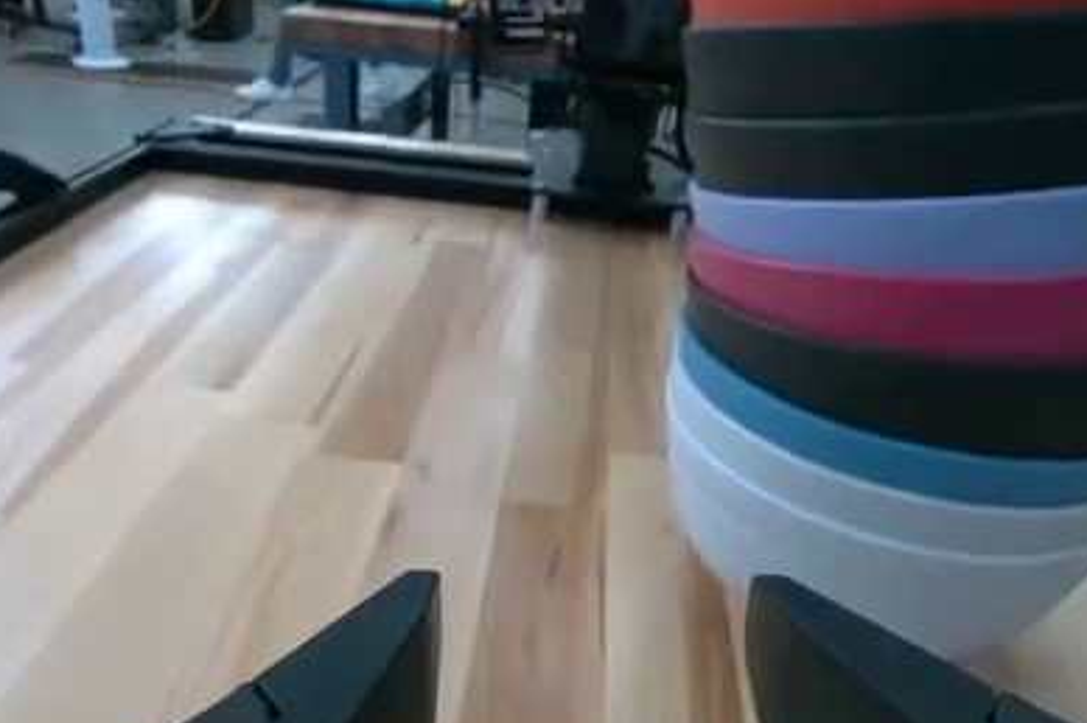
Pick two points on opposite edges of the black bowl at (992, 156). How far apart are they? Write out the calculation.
Physical span ≈ 1.8 cm
Edge pixels: (989, 109), (996, 193)
Span in the image = √((996 - 989)² + (193 - 109)²) = 84 px
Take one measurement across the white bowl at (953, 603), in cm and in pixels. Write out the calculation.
Physical span ≈ 10.9 cm
Edge pixels: (678, 510), (1060, 599)
Span in the image = √((1060 - 678)² + (599 - 510)²) = 392 px
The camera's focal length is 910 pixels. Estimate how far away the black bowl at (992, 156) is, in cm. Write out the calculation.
Distance = focal length · physical span / span in the image = 910 · 1.8 / 84 = 19.5 cm
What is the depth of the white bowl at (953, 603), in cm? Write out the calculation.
Distance = focal length · physical span / span in the image = 910 · 10.9 / 392 = 25.3 cm
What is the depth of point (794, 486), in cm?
23.7
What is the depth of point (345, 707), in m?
0.071
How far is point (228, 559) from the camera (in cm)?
32.7
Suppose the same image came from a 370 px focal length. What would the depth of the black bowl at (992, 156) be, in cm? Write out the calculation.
Distance = focal length · physical span / span in the image = 370 · 1.8 / 84 = 7.9 cm
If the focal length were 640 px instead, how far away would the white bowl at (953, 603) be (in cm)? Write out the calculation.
Distance = focal length · physical span / span in the image = 640 · 10.9 / 392 = 17.8 cm
